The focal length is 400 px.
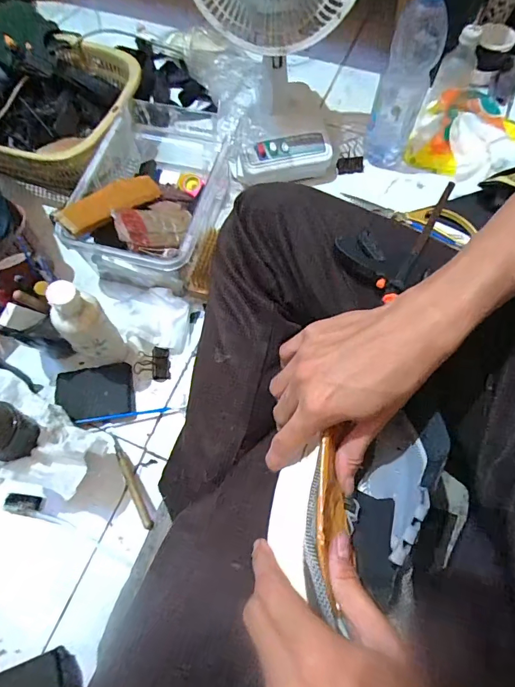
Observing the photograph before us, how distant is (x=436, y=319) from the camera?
26.3 cm

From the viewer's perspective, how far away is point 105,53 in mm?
628

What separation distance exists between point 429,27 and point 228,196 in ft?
1.072

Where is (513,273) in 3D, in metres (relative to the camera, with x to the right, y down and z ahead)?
(0.168, -0.046, 0.264)

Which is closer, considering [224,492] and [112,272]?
[224,492]

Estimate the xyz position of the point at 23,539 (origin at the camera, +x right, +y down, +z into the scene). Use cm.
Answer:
(-26.4, 22.2, 45.3)

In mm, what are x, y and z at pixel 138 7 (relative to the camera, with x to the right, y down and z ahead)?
(-255, -720, 861)

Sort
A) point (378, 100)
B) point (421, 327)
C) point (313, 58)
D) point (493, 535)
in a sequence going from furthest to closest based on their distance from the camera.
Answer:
point (313, 58), point (378, 100), point (493, 535), point (421, 327)

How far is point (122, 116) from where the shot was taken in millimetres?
586

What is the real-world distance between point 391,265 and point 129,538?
1.304 feet

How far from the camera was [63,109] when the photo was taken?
0.641 meters

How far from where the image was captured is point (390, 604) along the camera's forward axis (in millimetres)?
266

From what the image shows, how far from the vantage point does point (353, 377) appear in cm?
26.6

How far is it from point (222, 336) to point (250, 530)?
17.6cm

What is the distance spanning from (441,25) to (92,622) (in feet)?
2.519

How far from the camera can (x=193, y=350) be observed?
21.04 inches

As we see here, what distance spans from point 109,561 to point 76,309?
27.6cm

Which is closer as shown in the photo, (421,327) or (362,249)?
(421,327)

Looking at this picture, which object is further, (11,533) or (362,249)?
(11,533)

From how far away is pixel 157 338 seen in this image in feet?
1.705

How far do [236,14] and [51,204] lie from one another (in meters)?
0.376

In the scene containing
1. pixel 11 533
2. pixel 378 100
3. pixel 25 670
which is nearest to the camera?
pixel 25 670

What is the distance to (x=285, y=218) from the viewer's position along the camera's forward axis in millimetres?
378
